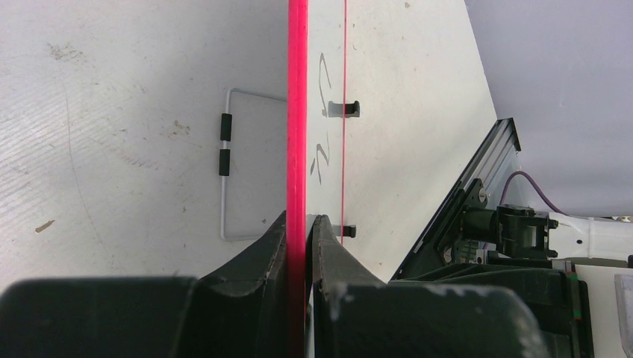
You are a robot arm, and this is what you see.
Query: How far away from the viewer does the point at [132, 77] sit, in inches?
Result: 10.5 in
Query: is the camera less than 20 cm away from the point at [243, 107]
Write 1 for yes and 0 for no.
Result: 0
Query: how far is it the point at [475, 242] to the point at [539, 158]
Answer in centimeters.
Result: 30.8 cm
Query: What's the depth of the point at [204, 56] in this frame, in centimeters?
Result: 30.3 cm
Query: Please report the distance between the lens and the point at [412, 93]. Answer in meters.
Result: 0.511 m
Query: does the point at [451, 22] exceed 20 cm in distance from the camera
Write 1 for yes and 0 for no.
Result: 1
